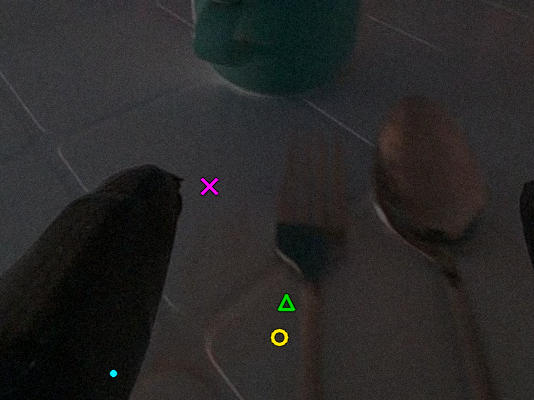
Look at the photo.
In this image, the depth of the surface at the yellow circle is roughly 14.4 cm.
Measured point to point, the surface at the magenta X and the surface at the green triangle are 5.7 cm apart.
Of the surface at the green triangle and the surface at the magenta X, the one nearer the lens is the surface at the green triangle.
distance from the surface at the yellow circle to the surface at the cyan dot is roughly 7.4 cm
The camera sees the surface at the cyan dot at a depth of 7.5 cm.
